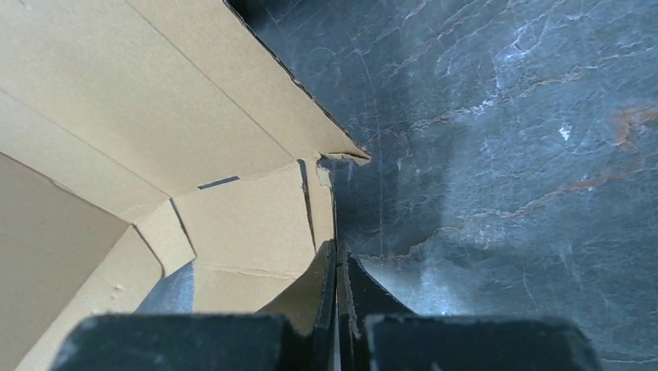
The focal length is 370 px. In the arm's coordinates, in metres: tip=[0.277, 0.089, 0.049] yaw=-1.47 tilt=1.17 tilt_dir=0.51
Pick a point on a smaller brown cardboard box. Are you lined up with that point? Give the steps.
Smaller brown cardboard box: pixel (157, 136)
Where the gripper would land if lowered straight down: (397, 248)
Error right in the image ~ -0.111 m
Error up in the image ~ 0.064 m
Image right, in the arm's axes = (cos(yaw), sin(yaw)) = (cos(-1.47), sin(-1.47)) = (0.101, -0.995)
Image up, in the arm's axes = (-sin(yaw), cos(yaw)) = (0.995, 0.101)
Move = error right * image right + error up * image up = -0.111 * (0.101, -0.995) + 0.064 * (0.995, 0.101) = (0.052, 0.117) m
Goal = tip + move = (0.277, 0.089) + (0.052, 0.117) = (0.329, 0.206) m
Distance to move = sqrt(0.052**2 + 0.117**2) = 0.128 m
Lined up (within 0.02 m)? 0.128 >= 0.02, so no
